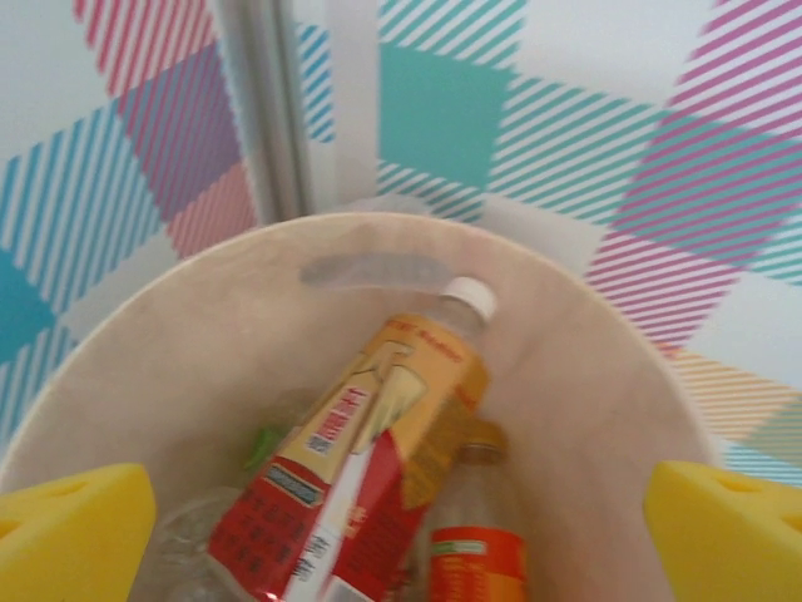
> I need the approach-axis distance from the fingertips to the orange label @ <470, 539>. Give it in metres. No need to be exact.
0.12
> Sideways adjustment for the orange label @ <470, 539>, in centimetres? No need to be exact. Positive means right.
4
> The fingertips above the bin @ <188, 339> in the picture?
no
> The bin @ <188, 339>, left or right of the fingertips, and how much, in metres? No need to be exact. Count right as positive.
-0.11
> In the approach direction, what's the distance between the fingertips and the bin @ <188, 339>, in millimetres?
151
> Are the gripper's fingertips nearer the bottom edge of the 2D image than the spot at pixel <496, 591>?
no
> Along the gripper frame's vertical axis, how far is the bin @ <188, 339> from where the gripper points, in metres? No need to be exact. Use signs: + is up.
-0.06
